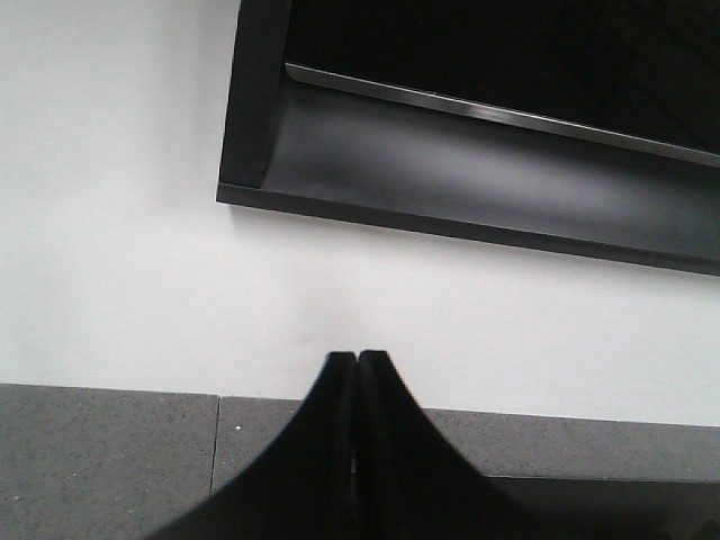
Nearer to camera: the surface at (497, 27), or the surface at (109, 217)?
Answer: The surface at (497, 27)
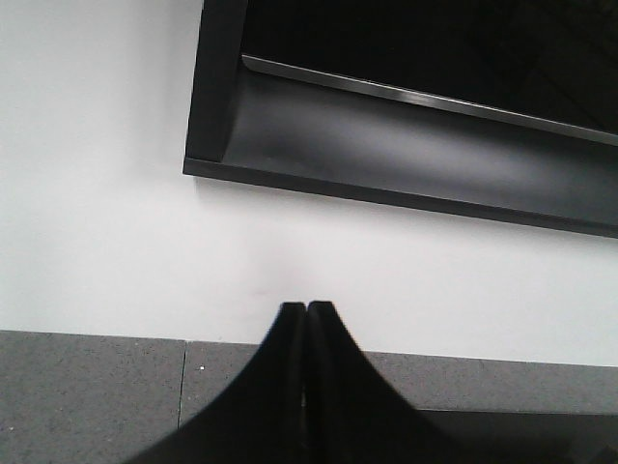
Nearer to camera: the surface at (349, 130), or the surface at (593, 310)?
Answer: The surface at (349, 130)
